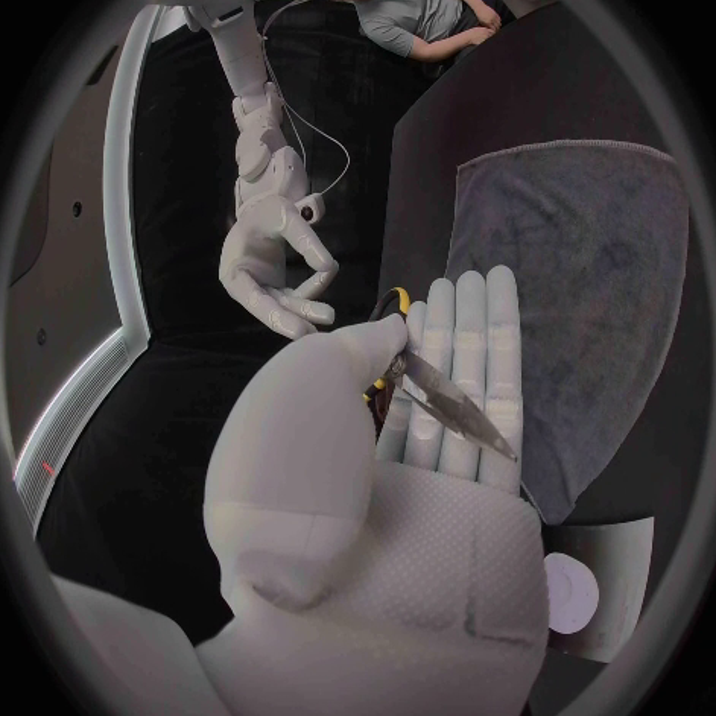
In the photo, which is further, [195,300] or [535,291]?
[195,300]

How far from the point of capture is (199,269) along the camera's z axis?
3.423ft

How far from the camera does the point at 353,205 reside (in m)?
0.971

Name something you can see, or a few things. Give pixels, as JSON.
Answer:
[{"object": "white packet", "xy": [584, 590]}, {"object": "steel blades", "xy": [438, 397]}]

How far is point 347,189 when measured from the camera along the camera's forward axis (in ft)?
3.032

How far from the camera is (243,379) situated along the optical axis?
1039mm

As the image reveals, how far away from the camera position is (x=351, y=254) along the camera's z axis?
1.109 m

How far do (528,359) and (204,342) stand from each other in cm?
167.0

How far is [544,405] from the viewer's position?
152 mm

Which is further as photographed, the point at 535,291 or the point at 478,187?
the point at 478,187

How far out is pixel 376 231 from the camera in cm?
106.0

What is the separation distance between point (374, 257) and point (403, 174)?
0.666 meters

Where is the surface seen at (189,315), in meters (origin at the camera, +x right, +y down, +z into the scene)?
(-1.224, -0.251, 1.179)

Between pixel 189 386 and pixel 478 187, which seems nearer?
pixel 478 187

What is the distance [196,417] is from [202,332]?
729 millimetres

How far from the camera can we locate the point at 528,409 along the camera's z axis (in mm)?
173

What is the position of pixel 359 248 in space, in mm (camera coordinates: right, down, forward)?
(8, -495, 1095)

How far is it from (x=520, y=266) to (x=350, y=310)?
115.8 centimetres
